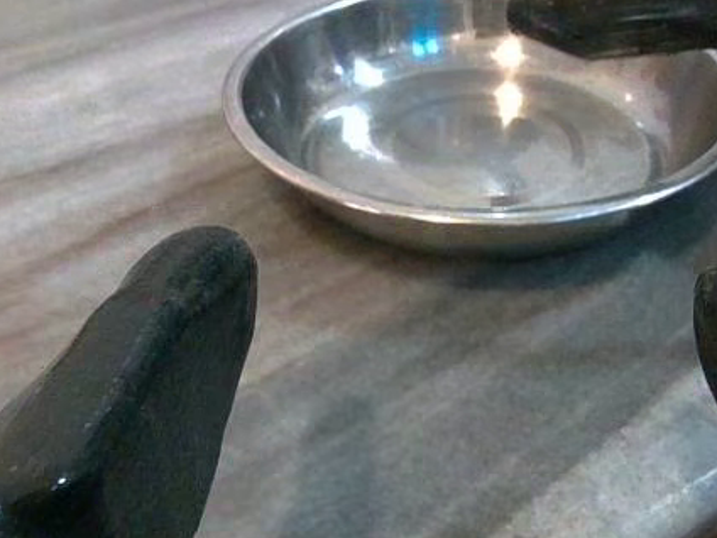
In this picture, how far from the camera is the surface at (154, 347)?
Close to 0.070 meters.

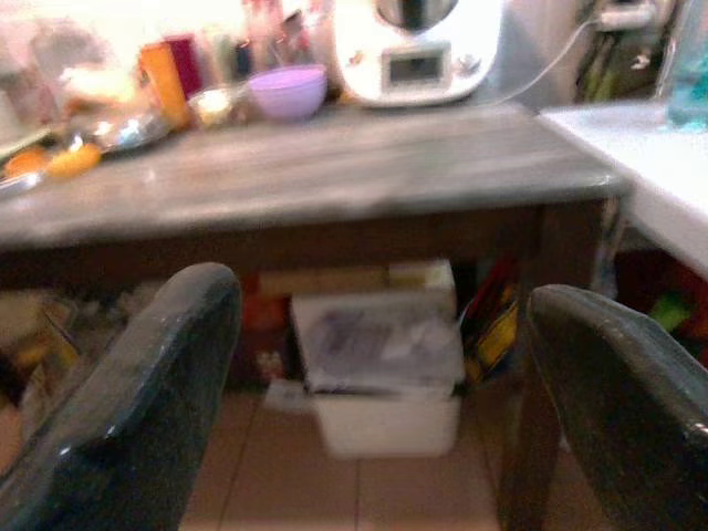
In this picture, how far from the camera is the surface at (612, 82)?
Close to 0.857 meters.

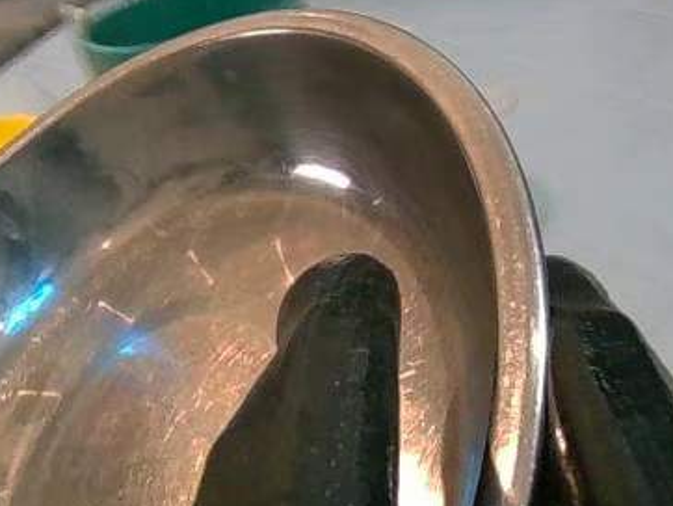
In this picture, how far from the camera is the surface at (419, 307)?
Close to 0.125 meters.

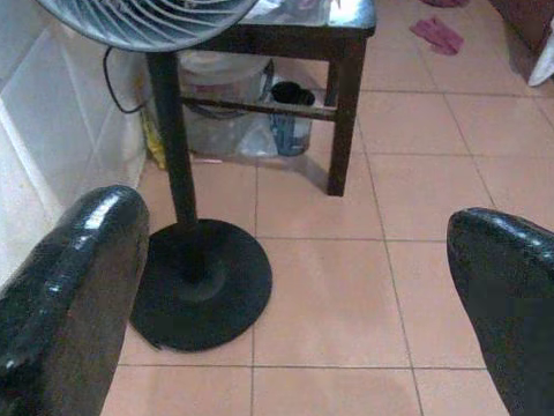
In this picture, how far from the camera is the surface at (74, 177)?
Close to 0.682 meters.

